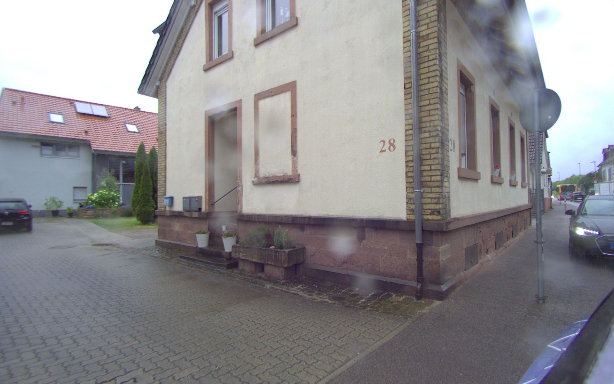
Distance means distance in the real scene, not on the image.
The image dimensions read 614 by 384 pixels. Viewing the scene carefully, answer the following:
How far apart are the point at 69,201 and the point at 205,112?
21934 mm

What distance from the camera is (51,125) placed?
24.3 m

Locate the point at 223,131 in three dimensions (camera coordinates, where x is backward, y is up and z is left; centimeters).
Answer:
(-924, 159, 231)

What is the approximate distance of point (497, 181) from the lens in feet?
26.3

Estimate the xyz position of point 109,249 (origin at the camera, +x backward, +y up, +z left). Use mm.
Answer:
(-10040, -1872, 6119)

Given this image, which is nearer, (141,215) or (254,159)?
(254,159)

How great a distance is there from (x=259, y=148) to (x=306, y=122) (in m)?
1.49

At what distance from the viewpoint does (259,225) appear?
22.5ft

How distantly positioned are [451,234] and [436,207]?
2.08 ft

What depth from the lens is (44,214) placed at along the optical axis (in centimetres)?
2336

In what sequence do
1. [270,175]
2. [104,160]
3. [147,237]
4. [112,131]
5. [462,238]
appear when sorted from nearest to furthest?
[462,238]
[270,175]
[147,237]
[104,160]
[112,131]

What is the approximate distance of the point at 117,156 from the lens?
2580cm

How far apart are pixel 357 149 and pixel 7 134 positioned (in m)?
26.8

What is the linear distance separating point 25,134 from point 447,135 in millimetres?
27989

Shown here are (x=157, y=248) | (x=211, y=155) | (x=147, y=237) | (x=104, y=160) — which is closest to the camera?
(x=211, y=155)

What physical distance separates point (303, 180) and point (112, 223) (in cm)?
1586

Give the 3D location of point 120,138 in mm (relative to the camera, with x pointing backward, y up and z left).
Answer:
(-26765, 4072, 15395)

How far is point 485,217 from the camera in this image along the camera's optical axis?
645cm

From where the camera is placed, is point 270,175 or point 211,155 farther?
point 211,155

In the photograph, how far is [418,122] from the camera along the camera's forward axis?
4769mm

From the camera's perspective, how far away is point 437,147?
186 inches

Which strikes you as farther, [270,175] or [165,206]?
[165,206]

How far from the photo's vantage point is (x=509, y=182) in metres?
9.34
